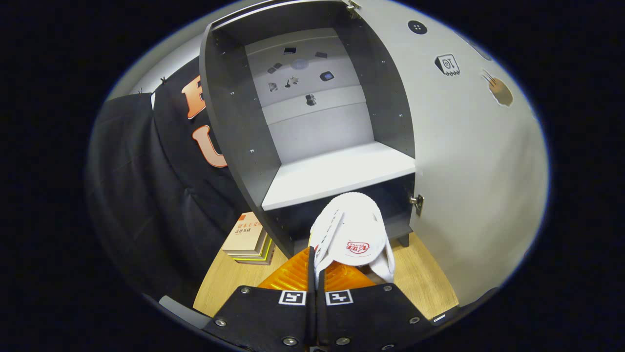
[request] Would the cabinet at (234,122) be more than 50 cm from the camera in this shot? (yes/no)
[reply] no
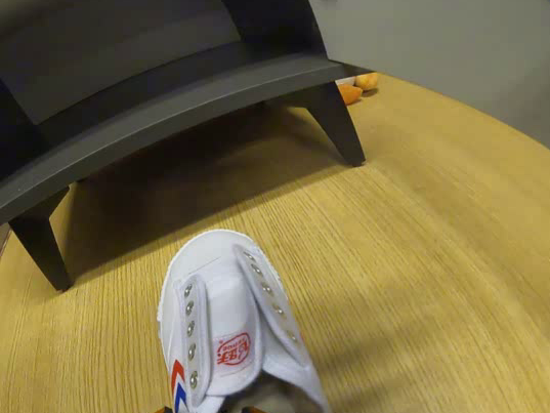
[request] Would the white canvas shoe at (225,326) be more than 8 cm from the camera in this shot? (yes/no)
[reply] yes
